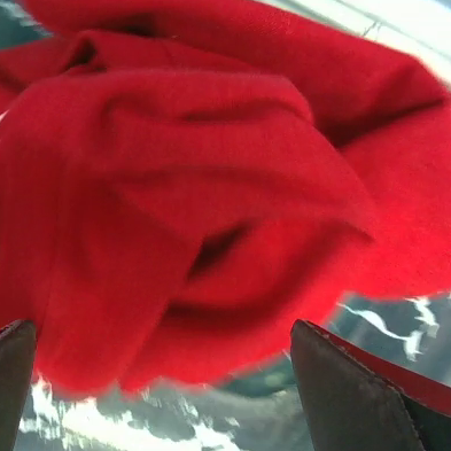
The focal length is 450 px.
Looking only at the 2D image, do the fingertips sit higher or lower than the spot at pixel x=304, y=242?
lower

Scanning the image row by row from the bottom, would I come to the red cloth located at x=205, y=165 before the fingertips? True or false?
false

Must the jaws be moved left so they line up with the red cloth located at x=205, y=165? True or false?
false

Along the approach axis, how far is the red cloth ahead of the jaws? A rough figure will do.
3 cm

